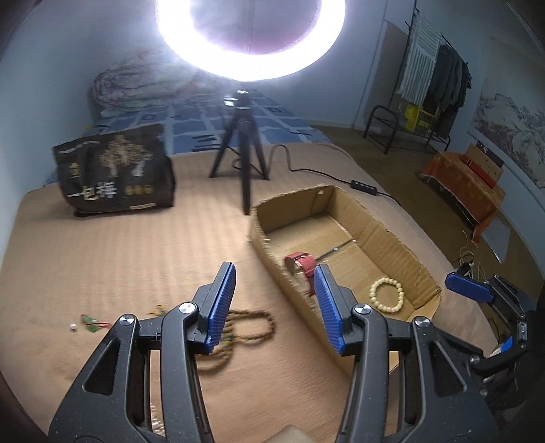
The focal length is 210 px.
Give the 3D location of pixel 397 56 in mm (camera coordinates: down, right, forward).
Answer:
(-1698, 1328, 1462)

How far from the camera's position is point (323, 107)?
173.4cm

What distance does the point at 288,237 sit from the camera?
1.057 ft

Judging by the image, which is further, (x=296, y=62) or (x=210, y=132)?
(x=210, y=132)

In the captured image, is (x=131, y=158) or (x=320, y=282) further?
(x=131, y=158)

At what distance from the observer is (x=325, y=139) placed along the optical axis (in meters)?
0.706

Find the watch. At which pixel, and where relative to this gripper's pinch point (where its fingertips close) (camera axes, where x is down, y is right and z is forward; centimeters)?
[303, 264], offset (1.9, 3.3, 9.4)

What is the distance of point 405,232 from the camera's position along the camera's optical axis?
1.255 feet

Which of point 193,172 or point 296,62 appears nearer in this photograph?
point 296,62

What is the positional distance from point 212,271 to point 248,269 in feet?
0.160

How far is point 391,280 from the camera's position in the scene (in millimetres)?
273

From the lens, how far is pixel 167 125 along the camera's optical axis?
2.101 feet

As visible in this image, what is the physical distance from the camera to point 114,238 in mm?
268

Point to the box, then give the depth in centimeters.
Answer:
[392, 238], 27.9 centimeters

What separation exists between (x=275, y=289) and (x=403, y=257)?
0.636 feet

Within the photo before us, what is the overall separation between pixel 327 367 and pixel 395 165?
5.651ft

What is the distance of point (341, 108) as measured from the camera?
1796mm

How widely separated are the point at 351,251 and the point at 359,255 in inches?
0.63

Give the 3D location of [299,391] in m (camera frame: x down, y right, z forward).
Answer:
(0.190, 0.028, 0.167)

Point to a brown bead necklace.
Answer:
[245,323]
